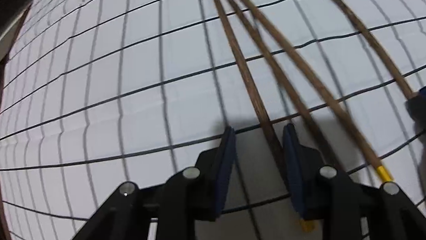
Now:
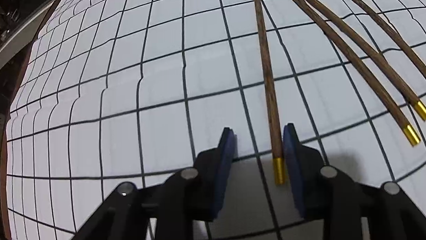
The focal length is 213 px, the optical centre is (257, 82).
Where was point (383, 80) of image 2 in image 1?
[340, 136]
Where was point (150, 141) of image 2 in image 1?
hidden
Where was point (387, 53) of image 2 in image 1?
[353, 96]
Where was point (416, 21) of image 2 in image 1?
[404, 42]
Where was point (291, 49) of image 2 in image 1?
[229, 97]
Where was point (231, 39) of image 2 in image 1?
[165, 83]
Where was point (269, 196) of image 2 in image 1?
out of view
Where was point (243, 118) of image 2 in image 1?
hidden
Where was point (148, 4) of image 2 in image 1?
[94, 29]
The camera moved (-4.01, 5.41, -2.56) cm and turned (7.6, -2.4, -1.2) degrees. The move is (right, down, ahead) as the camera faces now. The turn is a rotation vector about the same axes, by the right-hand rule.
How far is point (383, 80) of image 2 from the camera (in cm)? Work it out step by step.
In image 1: (340, 136)
Lens distortion: too large to triangulate
Depth: about 14.4 cm
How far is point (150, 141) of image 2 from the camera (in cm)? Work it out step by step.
In image 1: hidden, so can't triangulate
Depth: about 13.0 cm
